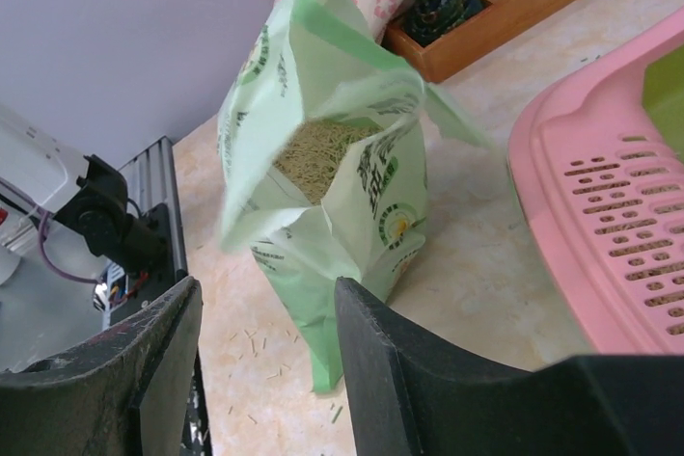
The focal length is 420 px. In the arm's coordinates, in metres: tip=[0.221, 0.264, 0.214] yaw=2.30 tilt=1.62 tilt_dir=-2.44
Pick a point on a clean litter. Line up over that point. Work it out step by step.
Clean litter: at (317, 157)
Where the gripper would land: (419, 441)
Gap right in the picture ≈ 0.014 m (measured in the arm's xy plane; from this camera angle, the point appears left of the landing spot)
Gap up in the picture ≈ 0.096 m
Picture right, in the arm's axes = (cos(yaw), sin(yaw)) = (cos(2.30), sin(2.30)) = (-0.666, 0.746)
Picture up, in the arm's axes = (-sin(yaw), cos(yaw)) = (-0.746, -0.666)
Move = gap right × picture right + gap up × picture up = 0.014 × (-0.666, 0.746) + 0.096 × (-0.746, -0.666) = (-0.081, -0.053) m
Target = tip + move = (0.221, 0.264) + (-0.081, -0.053) = (0.140, 0.211) m
Length of the move = √((-0.081)² + (-0.053)²) = 0.097 m
Already lined up (within 0.02 m)? 0.097 ≥ 0.02, so no
